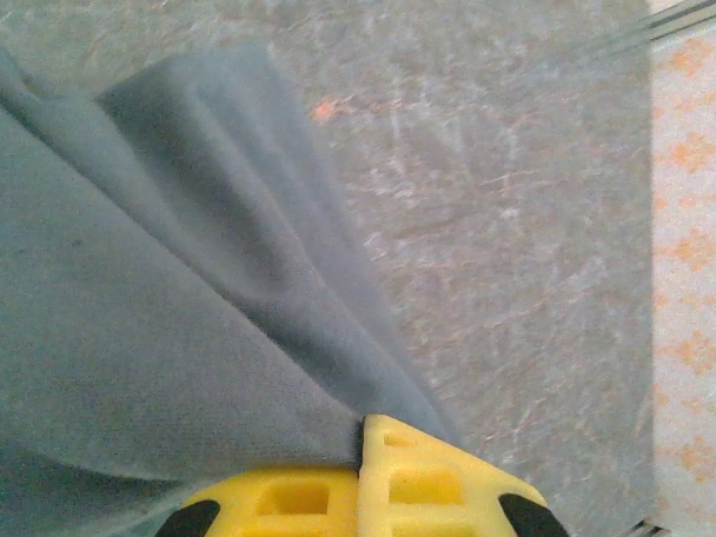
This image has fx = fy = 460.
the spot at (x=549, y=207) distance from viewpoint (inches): 17.8
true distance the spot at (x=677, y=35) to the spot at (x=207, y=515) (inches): 34.6
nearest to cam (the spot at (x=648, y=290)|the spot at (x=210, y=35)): spot at (x=210, y=35)
